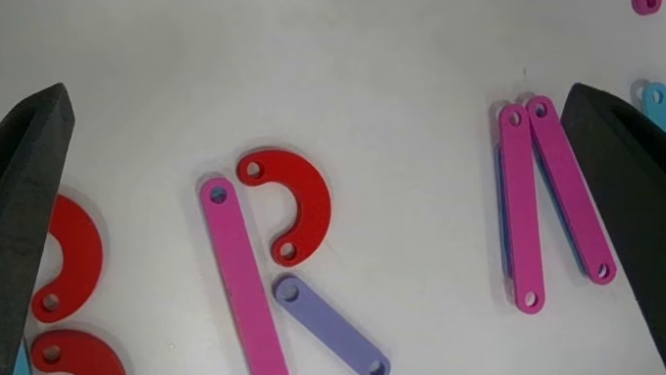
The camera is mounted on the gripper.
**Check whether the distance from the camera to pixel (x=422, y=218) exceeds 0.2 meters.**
yes

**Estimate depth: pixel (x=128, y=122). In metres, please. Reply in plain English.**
Pixel (x=128, y=122) is at a depth of 0.341 meters.

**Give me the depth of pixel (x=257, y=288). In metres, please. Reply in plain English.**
The distance from the camera to pixel (x=257, y=288) comes out to 0.357 meters.

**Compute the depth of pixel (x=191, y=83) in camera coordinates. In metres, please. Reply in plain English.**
The depth at pixel (x=191, y=83) is 0.351 meters.

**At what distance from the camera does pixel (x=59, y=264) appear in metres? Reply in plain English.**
From the lens, pixel (x=59, y=264) is about 0.330 meters away.

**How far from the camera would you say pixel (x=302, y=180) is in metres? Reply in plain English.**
Relative to the camera, pixel (x=302, y=180) sits at a depth of 0.371 meters.

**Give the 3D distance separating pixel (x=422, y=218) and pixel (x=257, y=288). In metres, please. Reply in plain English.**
The vector from pixel (x=422, y=218) to pixel (x=257, y=288) has a length of 0.112 meters.

